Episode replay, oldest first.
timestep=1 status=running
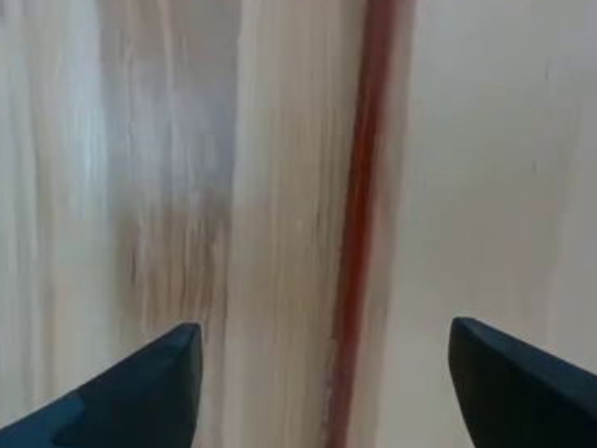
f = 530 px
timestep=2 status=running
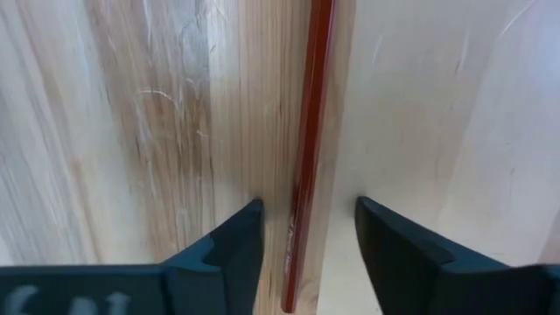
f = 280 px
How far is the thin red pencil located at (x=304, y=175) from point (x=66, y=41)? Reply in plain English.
The 3D distance between the thin red pencil located at (x=304, y=175) and point (x=66, y=41) comes to 82mm.
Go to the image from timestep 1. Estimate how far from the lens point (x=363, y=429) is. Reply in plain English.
The camera's distance to point (x=363, y=429) comes out to 150mm.
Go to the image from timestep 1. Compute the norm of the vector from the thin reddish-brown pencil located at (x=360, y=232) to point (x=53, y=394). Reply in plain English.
Going straight from the thin reddish-brown pencil located at (x=360, y=232) to point (x=53, y=394) covers 99mm.
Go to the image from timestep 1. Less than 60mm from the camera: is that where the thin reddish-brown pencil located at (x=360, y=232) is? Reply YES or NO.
NO
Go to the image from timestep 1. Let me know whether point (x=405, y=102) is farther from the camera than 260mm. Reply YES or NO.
NO
